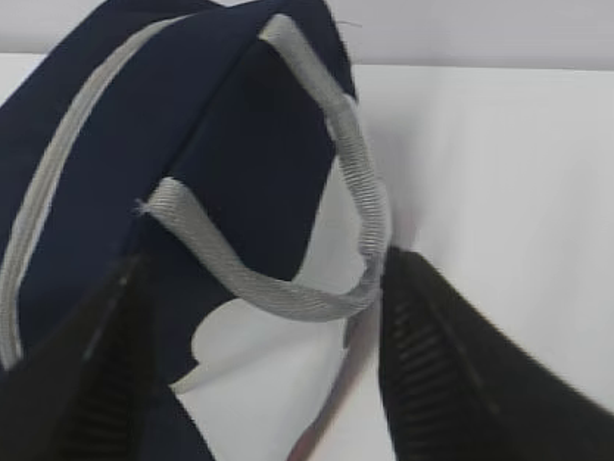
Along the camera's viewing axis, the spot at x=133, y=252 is 0.28 meters out.
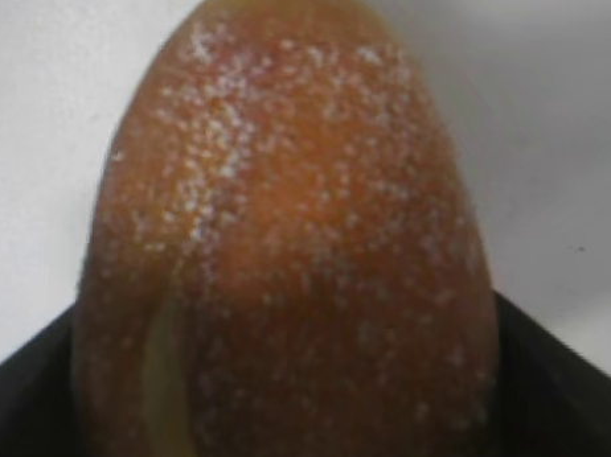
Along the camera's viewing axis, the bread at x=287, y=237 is 0.08 meters out.
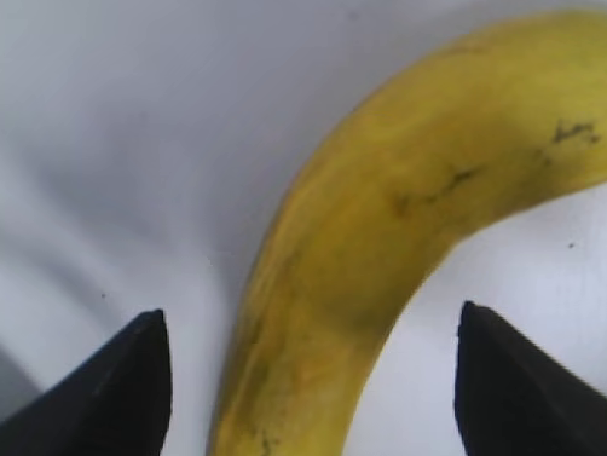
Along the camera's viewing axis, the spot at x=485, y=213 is 0.11 meters out.
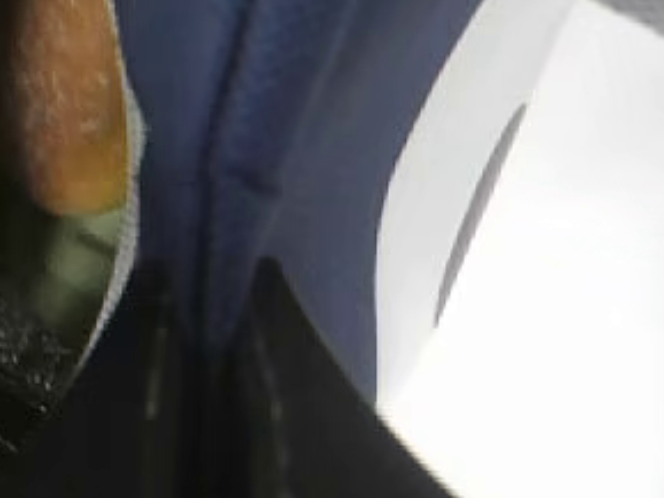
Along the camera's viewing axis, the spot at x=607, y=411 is 0.32 meters out.
